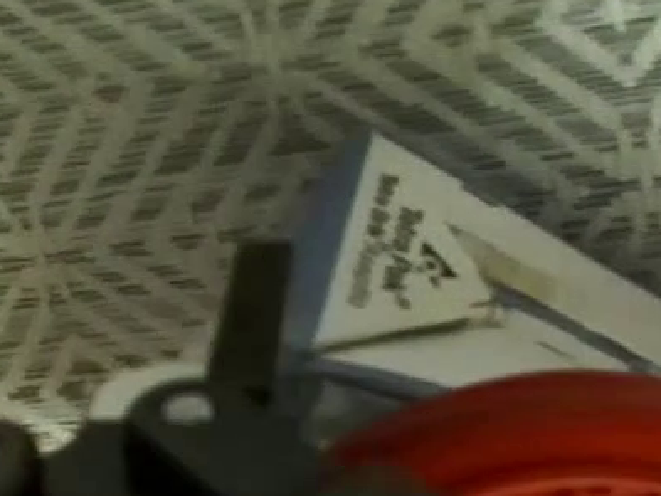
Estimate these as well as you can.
The distance from the camera to the surface at (360,394) is 7 inches.
The picture puts the surface at (22,254) at a depth of 10 inches.
The depth of the surface at (412,14) is 8 inches.
In this image, the depth of the surface at (318,372) is roughly 7 inches.
